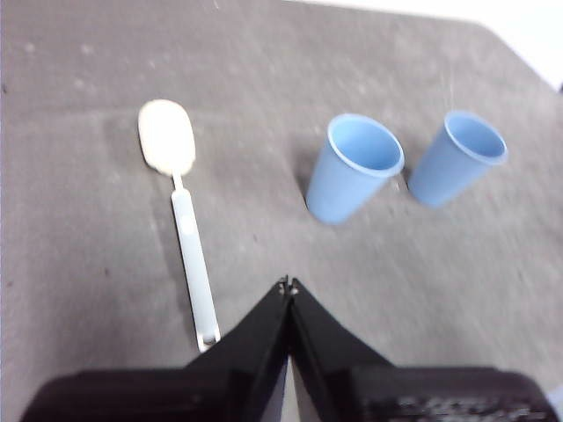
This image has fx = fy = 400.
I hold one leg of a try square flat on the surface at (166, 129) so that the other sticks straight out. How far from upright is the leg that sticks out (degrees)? 26
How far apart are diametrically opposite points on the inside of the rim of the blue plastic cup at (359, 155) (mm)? 72
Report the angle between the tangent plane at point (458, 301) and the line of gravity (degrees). 90
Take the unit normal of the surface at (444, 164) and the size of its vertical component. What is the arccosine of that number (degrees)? 79
